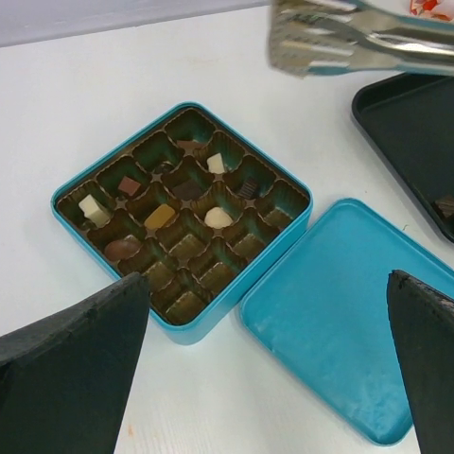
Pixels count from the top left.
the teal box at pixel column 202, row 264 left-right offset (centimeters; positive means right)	-6.4
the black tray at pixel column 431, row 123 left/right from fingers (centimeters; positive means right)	+20.6
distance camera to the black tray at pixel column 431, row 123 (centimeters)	51.5
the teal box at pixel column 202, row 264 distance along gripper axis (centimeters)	14.5
